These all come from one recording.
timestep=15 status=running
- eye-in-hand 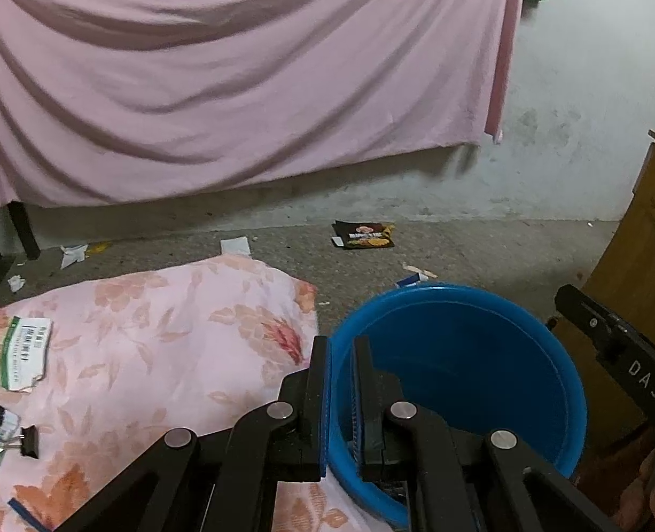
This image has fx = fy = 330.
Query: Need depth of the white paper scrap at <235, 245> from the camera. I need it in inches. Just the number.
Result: 44.1
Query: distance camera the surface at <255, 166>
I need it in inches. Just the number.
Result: 36.7
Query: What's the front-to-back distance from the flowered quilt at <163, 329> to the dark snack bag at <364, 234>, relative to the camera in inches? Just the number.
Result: 38.9
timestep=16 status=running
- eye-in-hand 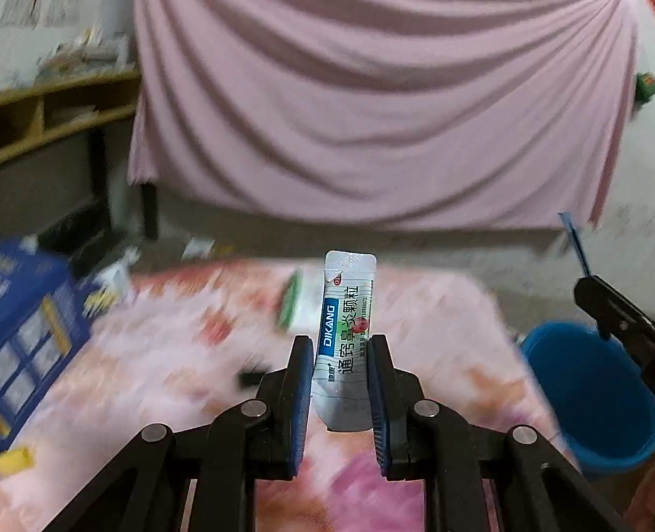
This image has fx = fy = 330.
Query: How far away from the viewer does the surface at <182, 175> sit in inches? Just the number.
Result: 41.0
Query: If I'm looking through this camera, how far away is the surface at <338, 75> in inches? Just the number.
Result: 35.7
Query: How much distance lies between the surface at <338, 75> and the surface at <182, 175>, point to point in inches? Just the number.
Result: 24.7
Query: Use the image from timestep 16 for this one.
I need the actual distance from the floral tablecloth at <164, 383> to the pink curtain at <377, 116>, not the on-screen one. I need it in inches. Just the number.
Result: 38.8
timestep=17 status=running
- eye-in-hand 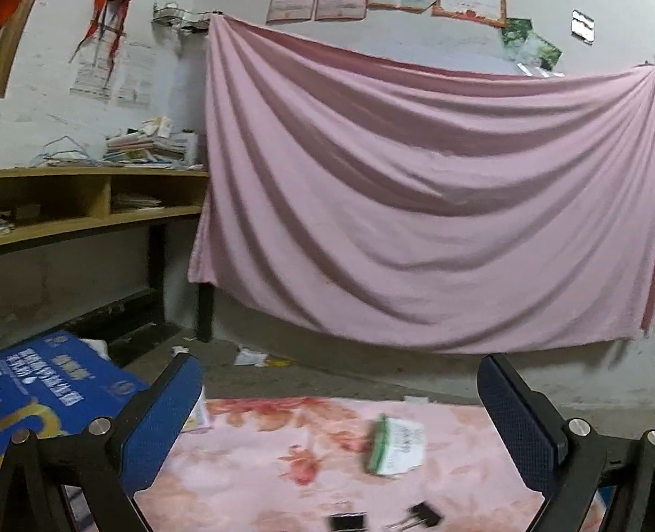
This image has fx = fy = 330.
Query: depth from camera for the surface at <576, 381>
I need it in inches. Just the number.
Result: 40.2
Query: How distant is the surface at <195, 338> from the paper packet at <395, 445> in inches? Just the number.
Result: 50.0
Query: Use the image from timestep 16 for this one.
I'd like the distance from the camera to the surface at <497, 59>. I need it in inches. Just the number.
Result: 31.9
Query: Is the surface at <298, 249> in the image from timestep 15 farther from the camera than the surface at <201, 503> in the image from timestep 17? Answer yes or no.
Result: yes
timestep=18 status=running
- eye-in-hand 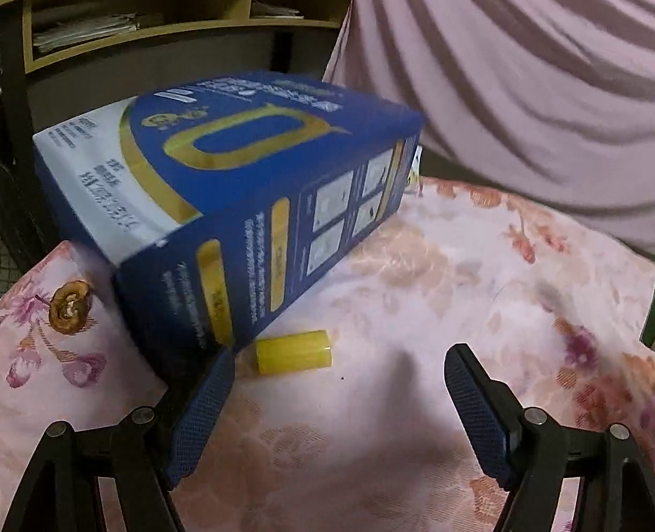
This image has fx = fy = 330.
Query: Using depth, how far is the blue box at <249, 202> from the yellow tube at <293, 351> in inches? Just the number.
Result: 2.4
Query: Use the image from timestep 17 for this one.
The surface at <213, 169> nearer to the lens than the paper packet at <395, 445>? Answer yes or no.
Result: no
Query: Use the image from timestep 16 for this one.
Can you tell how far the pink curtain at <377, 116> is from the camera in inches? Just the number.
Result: 38.0
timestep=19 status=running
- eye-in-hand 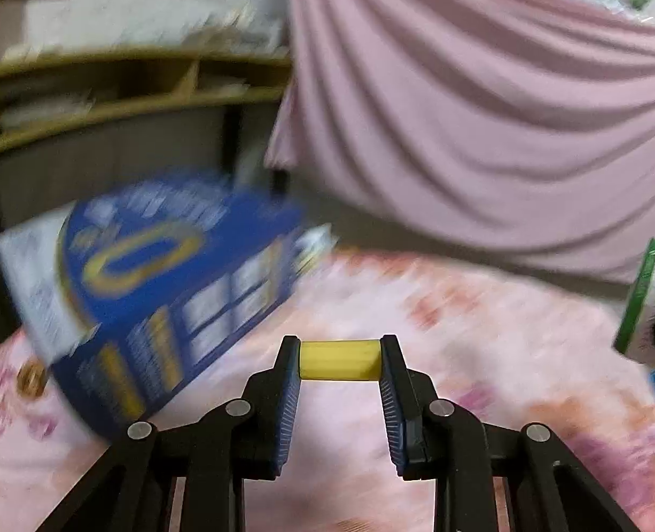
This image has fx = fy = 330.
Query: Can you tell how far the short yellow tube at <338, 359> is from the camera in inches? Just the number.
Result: 4.2
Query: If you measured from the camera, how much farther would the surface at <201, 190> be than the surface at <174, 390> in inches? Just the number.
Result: 2.7
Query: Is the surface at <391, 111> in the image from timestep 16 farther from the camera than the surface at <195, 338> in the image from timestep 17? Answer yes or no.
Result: no
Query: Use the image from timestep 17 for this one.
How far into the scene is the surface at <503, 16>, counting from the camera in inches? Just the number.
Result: 32.7
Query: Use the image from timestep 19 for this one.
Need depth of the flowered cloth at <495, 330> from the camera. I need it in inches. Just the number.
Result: 11.0
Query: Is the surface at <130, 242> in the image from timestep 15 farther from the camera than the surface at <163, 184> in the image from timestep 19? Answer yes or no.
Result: yes
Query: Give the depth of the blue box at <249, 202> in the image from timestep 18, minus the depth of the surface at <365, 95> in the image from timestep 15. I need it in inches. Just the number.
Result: -31.1
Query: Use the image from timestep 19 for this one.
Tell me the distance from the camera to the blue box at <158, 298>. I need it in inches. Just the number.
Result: 5.0
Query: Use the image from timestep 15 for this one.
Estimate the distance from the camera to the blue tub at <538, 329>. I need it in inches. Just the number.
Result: 12.3
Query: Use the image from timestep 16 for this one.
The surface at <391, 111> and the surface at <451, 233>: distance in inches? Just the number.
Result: 20.7
